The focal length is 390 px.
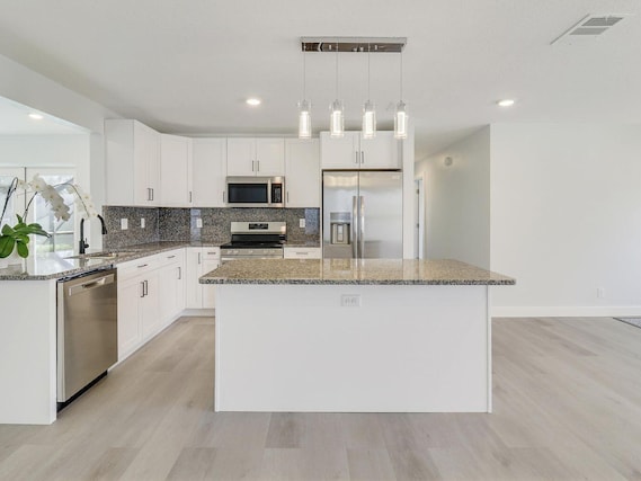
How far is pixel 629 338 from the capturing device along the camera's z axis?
4.04 metres

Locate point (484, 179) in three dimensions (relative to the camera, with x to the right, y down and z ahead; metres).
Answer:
(2.04, -0.76, 4.94)

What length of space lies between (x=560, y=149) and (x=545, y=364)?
2803mm

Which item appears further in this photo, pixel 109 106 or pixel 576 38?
pixel 109 106

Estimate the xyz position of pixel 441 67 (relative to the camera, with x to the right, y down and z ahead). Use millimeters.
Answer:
(885, -1281, 2912)

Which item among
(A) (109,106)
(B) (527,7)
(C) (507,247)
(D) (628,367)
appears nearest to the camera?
(B) (527,7)

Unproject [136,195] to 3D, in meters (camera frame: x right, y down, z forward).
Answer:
(-1.96, -0.48, 4.08)

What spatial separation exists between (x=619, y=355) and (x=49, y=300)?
4507mm

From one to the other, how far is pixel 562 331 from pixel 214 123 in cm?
450

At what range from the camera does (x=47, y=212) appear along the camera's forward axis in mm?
5379

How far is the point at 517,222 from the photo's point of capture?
482cm

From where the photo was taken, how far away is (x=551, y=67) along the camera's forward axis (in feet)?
9.72

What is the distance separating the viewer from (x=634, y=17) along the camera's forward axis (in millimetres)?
2257

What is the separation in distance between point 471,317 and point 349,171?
252cm

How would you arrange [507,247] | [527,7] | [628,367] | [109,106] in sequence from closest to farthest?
[527,7], [628,367], [109,106], [507,247]

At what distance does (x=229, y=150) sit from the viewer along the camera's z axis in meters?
4.87

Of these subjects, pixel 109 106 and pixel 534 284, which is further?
pixel 534 284

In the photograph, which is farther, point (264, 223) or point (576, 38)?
point (264, 223)

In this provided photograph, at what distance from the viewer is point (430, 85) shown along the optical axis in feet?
10.8

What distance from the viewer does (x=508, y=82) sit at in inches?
129

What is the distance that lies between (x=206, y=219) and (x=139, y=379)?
266cm

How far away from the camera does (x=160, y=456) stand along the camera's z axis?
6.47 ft

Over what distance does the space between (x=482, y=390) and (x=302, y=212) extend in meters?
3.32
